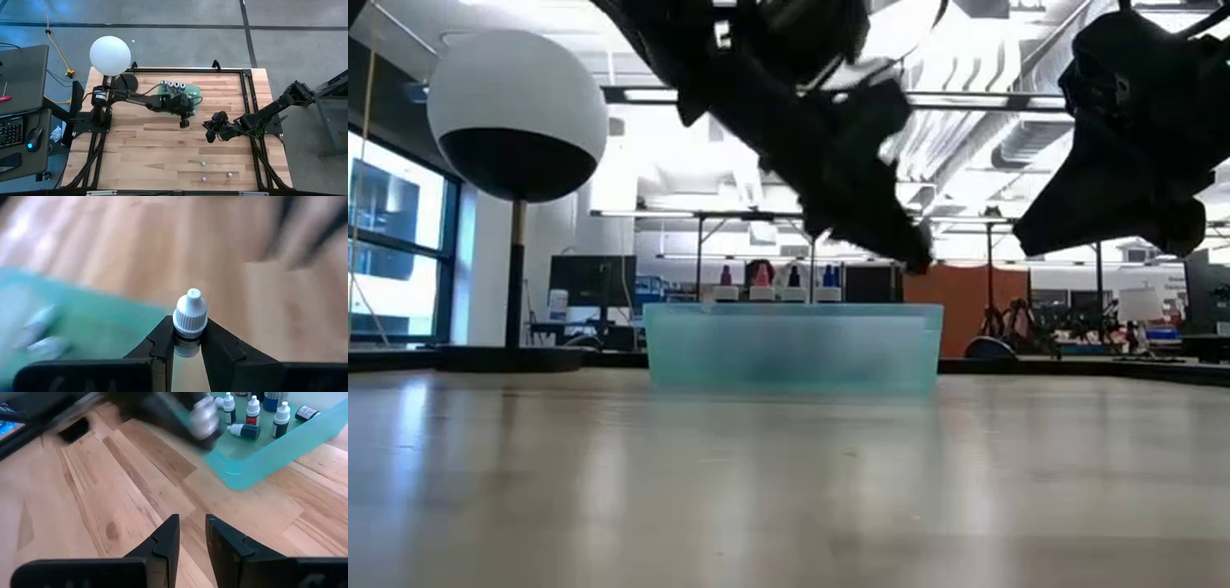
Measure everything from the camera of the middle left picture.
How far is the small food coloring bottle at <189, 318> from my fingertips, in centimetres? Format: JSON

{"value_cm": 2.9}

